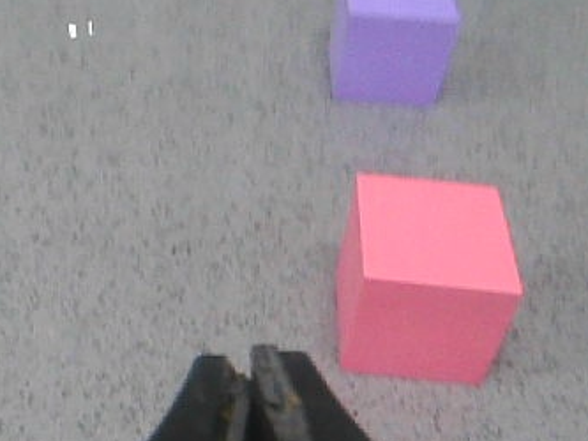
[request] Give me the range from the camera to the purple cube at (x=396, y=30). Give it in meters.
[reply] Somewhere near 0.475 meters.
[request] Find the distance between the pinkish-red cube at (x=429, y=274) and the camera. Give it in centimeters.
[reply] Depth: 32.7 centimeters.
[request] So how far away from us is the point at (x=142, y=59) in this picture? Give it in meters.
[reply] 0.514 meters or so.
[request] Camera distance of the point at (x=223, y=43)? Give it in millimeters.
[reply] 537 millimeters.
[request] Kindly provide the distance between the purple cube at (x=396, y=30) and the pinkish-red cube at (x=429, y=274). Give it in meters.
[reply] Approximately 0.193 meters.
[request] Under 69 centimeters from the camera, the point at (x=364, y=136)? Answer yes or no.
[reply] Yes
